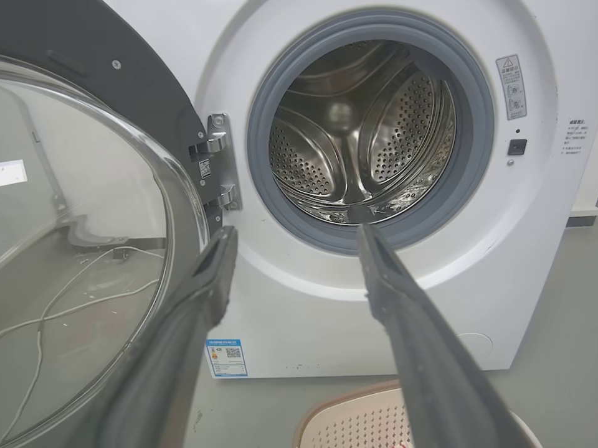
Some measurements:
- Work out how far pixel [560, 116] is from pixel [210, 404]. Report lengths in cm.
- approximately 76cm
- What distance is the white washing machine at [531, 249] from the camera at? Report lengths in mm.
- approximately 467mm
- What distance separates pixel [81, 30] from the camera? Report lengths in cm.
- approximately 23cm
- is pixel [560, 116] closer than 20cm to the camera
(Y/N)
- N
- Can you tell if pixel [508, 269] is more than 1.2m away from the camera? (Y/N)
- N
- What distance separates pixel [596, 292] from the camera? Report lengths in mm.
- approximately 797mm
